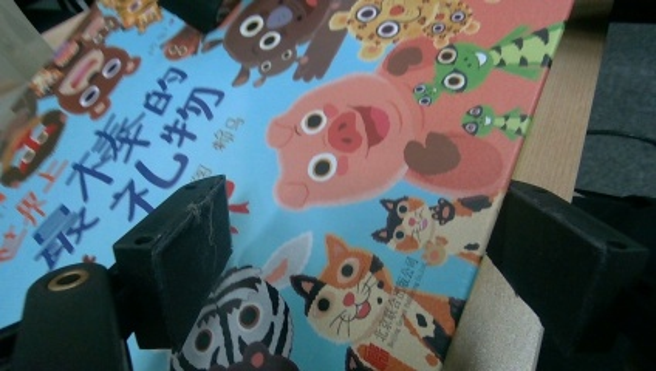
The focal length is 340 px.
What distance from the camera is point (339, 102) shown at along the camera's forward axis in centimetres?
10.7

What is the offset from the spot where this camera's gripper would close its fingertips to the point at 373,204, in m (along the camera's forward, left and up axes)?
(-0.023, -0.003, 0.002)

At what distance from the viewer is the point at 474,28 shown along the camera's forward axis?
10.2cm

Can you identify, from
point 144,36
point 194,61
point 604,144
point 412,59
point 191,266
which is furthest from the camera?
point 604,144

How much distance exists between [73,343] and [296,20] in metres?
0.13

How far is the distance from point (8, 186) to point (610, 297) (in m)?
0.24

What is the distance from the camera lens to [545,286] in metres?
0.07

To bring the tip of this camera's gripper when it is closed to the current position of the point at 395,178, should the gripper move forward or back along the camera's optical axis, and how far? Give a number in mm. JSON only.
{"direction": "back", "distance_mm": 22}

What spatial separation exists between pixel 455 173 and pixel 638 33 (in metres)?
1.24

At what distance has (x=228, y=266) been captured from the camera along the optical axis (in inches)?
3.75

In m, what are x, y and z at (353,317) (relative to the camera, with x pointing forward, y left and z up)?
(0.082, -0.006, -0.032)

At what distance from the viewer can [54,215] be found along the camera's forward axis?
14.0cm

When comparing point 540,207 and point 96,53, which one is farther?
point 96,53

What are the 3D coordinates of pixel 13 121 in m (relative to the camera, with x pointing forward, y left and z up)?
(0.187, 0.177, 0.036)

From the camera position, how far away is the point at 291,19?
142 millimetres

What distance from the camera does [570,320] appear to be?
0.07m

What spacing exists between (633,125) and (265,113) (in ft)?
3.26

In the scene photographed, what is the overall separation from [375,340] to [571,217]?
0.05 m

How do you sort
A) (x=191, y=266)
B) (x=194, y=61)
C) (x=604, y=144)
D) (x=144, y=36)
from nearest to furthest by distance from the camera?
(x=191, y=266) → (x=194, y=61) → (x=144, y=36) → (x=604, y=144)

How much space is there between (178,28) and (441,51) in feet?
0.45

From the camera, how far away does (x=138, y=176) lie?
0.13 m

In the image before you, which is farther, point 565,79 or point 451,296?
point 565,79

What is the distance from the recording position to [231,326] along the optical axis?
0.291ft

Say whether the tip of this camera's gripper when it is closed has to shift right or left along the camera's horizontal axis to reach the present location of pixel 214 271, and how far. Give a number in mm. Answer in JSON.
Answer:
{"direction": "left", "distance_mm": 39}

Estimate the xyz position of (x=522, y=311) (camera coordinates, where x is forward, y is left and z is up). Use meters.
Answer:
(0.125, -0.073, -0.047)

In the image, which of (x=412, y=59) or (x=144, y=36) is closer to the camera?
(x=412, y=59)

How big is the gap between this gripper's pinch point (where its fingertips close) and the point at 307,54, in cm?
6.1
